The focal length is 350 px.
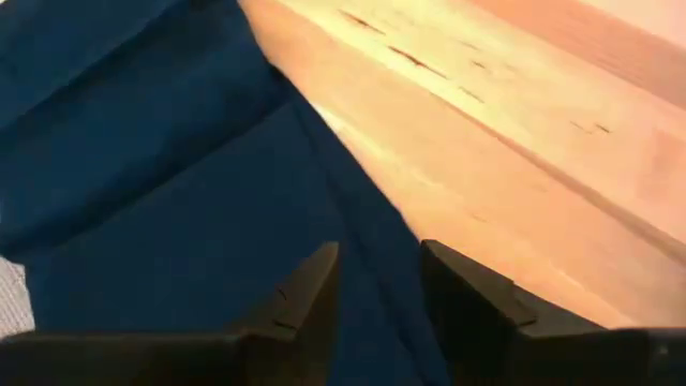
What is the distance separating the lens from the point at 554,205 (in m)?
0.179

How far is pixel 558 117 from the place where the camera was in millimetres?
185

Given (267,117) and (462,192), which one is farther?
(267,117)

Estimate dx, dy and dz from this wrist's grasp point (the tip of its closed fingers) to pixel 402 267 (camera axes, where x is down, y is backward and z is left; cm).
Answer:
(2.1, -8.0, -2.1)

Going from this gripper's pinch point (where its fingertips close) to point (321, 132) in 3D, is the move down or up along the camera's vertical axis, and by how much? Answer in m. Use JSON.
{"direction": "up", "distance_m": 0.057}

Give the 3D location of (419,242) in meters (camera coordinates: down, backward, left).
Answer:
(0.026, -0.190, -0.041)

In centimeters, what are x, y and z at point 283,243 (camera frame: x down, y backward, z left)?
(2.9, -20.4, 3.6)

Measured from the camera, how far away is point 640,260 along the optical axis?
16.7 centimetres

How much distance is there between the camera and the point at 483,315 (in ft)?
0.218

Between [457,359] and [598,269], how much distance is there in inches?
5.35

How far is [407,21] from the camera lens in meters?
0.211

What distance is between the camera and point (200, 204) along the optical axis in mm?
218

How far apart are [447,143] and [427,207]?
0.038 metres

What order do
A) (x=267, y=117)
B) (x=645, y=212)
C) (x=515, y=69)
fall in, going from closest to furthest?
(x=645, y=212), (x=515, y=69), (x=267, y=117)

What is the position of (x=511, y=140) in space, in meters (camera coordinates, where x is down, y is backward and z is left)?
(-0.029, -0.188, -0.091)

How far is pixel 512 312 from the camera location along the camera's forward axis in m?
0.061

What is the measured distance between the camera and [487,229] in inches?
7.23

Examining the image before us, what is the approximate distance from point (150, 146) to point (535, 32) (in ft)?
0.818

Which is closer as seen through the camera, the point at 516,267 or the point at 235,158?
the point at 516,267

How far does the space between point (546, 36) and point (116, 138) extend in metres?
0.280

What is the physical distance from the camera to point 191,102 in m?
0.232

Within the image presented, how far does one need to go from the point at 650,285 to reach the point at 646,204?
1.56 inches

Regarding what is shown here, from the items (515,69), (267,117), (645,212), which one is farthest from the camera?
(267,117)

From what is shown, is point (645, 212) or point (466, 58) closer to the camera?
point (645, 212)

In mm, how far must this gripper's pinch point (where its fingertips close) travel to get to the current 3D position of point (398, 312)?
91

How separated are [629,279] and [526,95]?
10.6 centimetres

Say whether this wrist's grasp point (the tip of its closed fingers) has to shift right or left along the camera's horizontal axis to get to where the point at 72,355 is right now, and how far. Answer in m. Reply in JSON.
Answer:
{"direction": "left", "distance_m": 0.038}
